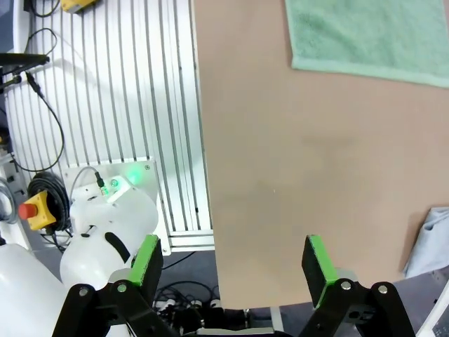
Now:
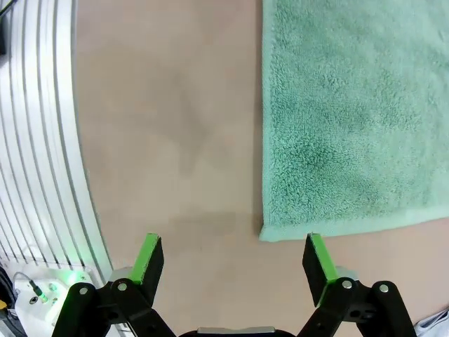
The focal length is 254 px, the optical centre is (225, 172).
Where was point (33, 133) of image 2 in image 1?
[122, 49]
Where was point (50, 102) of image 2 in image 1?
[140, 27]
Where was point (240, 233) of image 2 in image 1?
[281, 62]
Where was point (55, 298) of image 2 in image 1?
[116, 191]
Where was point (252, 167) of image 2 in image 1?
[284, 25]
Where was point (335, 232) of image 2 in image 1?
[336, 69]
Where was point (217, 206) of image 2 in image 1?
[267, 44]
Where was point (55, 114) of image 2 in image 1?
[144, 34]
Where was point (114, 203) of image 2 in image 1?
[209, 44]
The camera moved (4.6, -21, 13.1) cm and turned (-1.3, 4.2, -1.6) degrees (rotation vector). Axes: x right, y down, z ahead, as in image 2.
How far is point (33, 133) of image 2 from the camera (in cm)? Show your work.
Match in image 1: (122, 49)
Lens distortion: too large to triangulate
Depth by eye ≈ 29.2 cm
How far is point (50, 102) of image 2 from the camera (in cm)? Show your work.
Match in image 1: (140, 27)
Lens distortion: too large to triangulate
Depth by eye ≈ 28.0 cm
